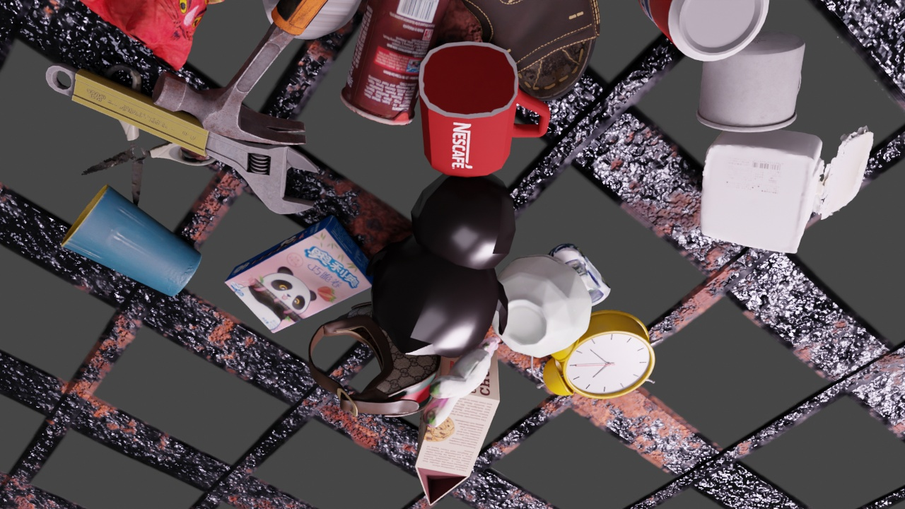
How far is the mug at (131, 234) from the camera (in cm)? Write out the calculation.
Opposite edges: (80, 214), (183, 288)
True size ≈ 13.8 cm
Size in the image = √((183 - 80)² + (288 - 214)²) = 127 px
Focal length ≈ 650 px
Distance = focal length · true size / size in the image = 650 · 13.8 / 127 = 70.6 cm
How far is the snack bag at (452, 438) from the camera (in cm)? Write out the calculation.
Opposite edges: (493, 357), (433, 504)
True size ≈ 20.1 cm
Size in the image = √((493 - 433)² + (504 - 357)²) = 159 px
Distance = focal length · true size / size in the image = 650 · 20.1 / 159 = 82.2 cm
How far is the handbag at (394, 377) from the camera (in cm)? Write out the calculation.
Opposite edges: (319, 326), (423, 407)
True size ≈ 14.6 cm
Size in the image = √((423 - 319)² + (407 - 326)²) = 132 px
Distance = focal length · true size / size in the image = 650 · 14.6 / 132 = 71.9 cm
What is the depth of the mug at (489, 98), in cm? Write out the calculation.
Opposite edges: (484, 42), (484, 176)
True size ≈ 12.1 cm
Size in the image = 176 - 42 = 134 px
Distance = focal length · true size / size in the image = 650 · 12.1 / 134 = 58.7 cm
